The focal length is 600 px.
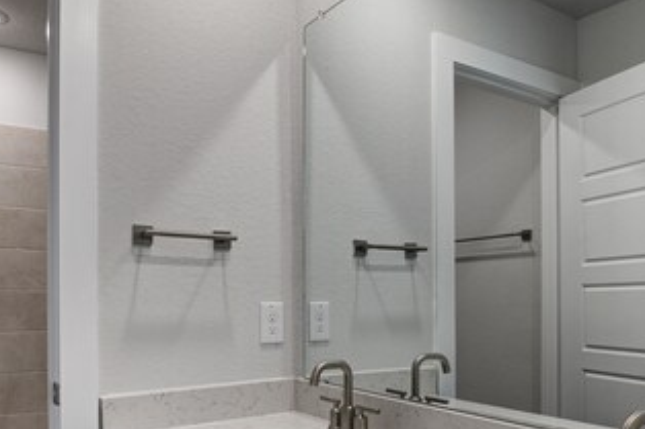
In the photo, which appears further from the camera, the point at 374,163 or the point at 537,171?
the point at 374,163

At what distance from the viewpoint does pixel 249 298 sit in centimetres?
173

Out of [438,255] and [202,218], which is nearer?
[438,255]

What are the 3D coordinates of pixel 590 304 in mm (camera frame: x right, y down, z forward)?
(482, 165, 1055)

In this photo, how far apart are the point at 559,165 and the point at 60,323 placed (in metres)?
1.18

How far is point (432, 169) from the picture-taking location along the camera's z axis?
1475 millimetres

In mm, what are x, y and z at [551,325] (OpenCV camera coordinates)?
(437, 214, 1115)

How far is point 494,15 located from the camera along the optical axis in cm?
132

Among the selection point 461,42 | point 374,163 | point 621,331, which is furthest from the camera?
point 374,163

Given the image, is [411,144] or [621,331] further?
[411,144]

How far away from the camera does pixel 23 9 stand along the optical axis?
2814mm

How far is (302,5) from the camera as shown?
6.37ft

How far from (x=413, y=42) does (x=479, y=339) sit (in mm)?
766

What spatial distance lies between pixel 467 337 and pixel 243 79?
100 centimetres

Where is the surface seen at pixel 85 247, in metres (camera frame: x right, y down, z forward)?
(-0.59, 0.09, 1.49)

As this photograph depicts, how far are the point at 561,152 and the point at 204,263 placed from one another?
0.98 meters

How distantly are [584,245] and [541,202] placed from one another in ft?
0.42

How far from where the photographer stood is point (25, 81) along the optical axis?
10.7 ft

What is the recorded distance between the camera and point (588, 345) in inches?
41.3

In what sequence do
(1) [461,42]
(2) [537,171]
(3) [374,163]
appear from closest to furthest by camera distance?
(2) [537,171], (1) [461,42], (3) [374,163]

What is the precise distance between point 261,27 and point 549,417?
1.36 meters

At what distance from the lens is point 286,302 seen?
70.8 inches

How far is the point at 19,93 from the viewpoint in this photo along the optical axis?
3.26m
